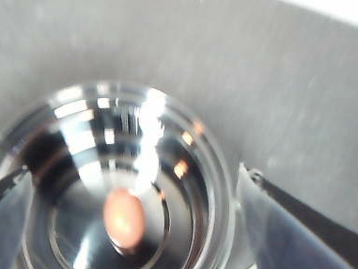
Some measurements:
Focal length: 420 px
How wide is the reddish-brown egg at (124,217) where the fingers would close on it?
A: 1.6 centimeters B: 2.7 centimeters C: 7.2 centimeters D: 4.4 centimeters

D

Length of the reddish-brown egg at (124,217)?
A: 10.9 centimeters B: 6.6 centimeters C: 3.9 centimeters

B

